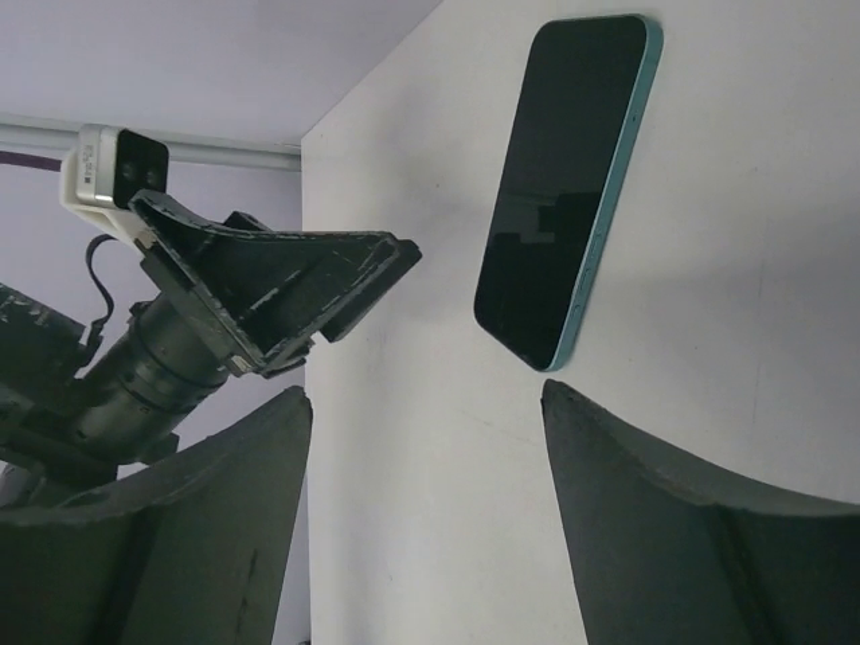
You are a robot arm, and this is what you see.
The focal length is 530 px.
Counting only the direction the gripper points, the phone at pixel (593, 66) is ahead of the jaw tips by 0.13 metres.
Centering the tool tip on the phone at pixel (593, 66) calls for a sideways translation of 0.07 metres to the right.
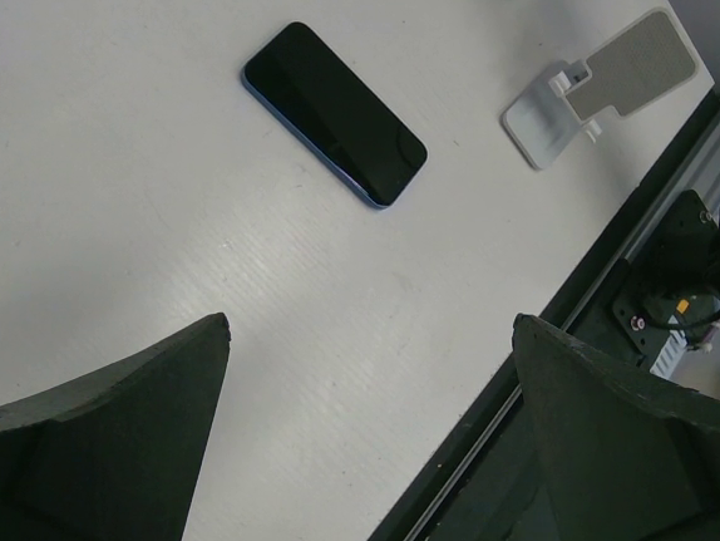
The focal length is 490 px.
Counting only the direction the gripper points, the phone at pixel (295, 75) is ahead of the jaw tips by 0.26 metres.
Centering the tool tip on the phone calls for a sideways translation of 0.06 metres to the left.
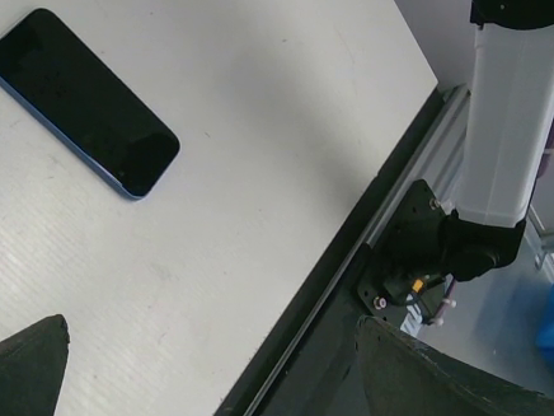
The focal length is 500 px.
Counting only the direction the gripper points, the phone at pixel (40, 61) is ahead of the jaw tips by 0.26 metres.
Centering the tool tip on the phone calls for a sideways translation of 0.12 metres to the left.
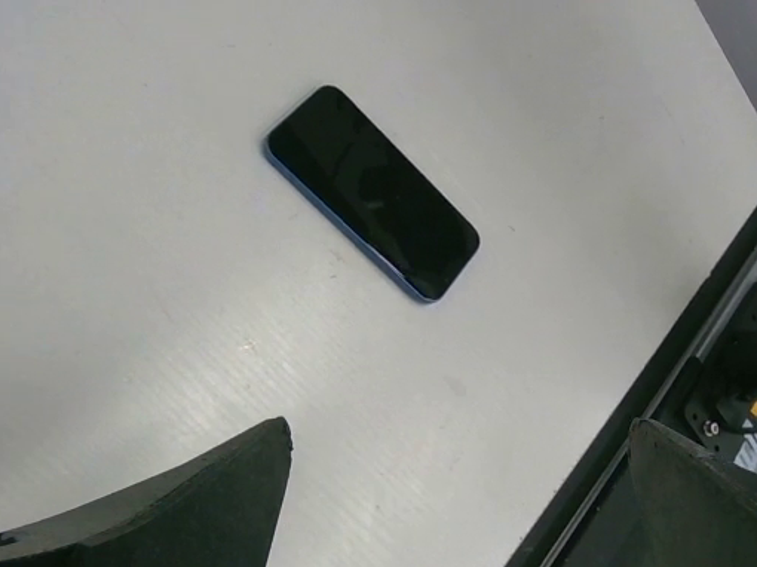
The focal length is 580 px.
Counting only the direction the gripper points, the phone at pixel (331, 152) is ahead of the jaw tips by 0.25 metres.
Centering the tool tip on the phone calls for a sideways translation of 0.08 metres to the left.
